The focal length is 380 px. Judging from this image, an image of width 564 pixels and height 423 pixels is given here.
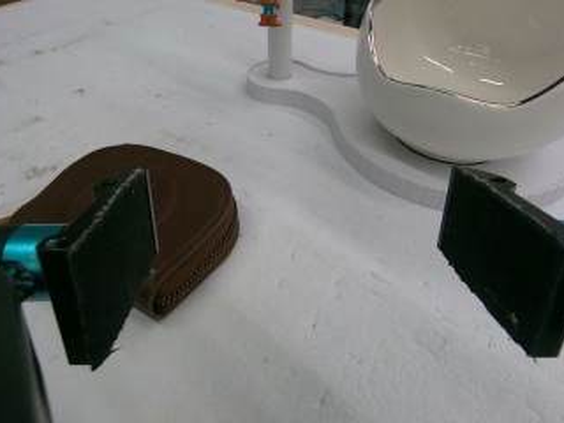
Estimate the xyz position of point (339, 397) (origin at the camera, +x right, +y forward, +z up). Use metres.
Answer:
(0.023, 0.157, -0.076)

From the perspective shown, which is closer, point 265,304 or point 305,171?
point 265,304

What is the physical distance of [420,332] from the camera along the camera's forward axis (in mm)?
178

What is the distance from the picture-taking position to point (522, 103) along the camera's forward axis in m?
0.183

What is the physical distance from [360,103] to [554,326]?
0.786 feet

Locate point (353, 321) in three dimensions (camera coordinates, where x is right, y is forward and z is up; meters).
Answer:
(0.033, 0.181, -0.052)

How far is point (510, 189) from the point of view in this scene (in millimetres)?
94

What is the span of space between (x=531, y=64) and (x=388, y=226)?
143mm

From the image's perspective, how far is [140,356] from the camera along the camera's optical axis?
167 millimetres

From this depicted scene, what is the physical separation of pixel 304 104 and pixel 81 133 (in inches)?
6.92

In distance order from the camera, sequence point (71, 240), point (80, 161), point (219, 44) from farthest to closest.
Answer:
point (219, 44), point (80, 161), point (71, 240)

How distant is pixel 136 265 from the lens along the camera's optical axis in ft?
0.312

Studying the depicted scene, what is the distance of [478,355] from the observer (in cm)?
17.0

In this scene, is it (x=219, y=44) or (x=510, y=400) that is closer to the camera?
(x=510, y=400)

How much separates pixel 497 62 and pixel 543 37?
0.029 metres

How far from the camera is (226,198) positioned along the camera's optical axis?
0.651ft

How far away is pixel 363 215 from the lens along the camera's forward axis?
9.01 inches
